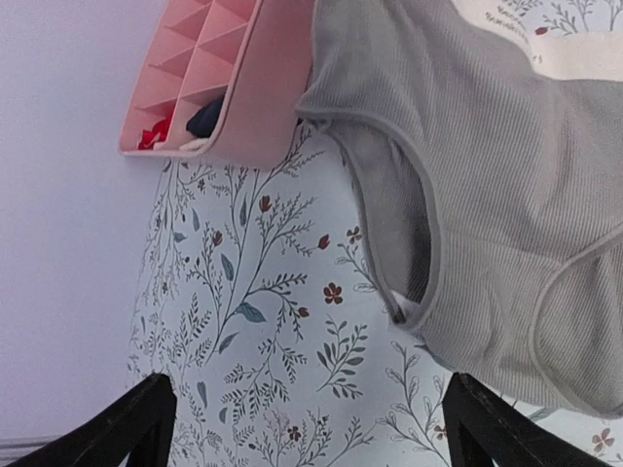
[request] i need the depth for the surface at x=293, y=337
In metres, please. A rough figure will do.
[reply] approx. 0.26 metres
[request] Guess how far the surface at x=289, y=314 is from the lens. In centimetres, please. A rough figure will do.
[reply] approx. 26 centimetres
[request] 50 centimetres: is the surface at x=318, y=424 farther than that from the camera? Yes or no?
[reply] no
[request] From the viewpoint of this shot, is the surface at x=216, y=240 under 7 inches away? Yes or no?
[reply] no
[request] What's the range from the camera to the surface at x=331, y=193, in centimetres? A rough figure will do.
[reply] approx. 25 centimetres
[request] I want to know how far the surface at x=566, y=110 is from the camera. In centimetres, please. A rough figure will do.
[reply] approx. 14 centimetres
